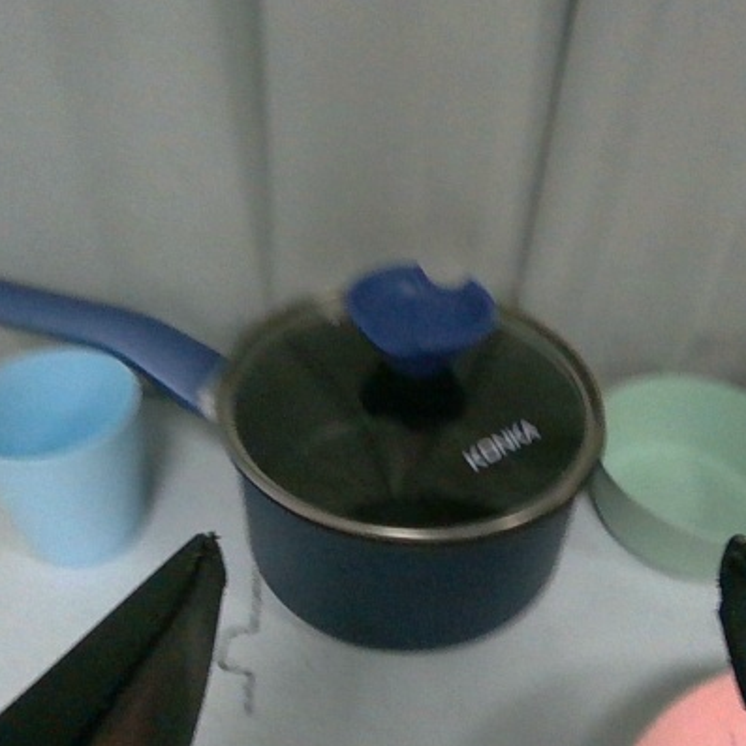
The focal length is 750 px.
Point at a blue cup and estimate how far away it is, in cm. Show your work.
Position in the image: (51, 419)
Edges: (45, 351), (58, 565)
Apparent span = sqrt((58 - 45)**2 + (565 - 351)**2) = 214 px
True span ~ 10.1 cm
Depth = focal length * true span / apparent span = 750 * 10.1 / 214 = 35.4 cm
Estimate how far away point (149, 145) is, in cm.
33.3
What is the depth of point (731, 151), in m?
0.346
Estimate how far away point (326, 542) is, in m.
0.284
